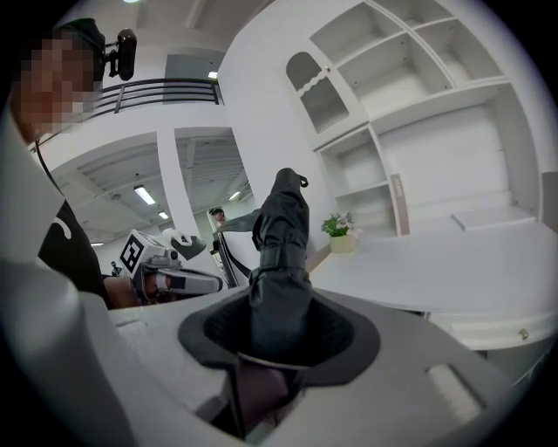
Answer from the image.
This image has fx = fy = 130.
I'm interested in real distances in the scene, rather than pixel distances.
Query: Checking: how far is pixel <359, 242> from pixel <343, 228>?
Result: 15 centimetres
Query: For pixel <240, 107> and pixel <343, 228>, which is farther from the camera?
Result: pixel <240, 107>
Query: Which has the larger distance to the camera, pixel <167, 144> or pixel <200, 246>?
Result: pixel <167, 144>
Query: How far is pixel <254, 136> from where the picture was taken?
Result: 130 centimetres
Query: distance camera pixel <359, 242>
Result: 59 centimetres
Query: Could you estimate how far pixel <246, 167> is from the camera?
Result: 158 centimetres
